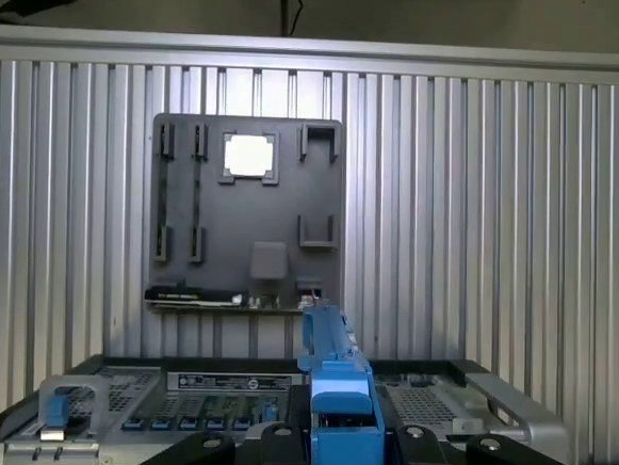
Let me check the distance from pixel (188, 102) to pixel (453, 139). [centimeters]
roughly 30.2 cm
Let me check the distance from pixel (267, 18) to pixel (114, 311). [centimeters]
roughly 115.7 cm
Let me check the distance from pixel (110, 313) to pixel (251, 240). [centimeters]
roughly 17.1 cm
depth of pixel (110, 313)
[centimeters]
roughly 44.7 cm
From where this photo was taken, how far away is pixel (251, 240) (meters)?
roughly 0.453 m
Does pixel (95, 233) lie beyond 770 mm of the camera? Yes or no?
no
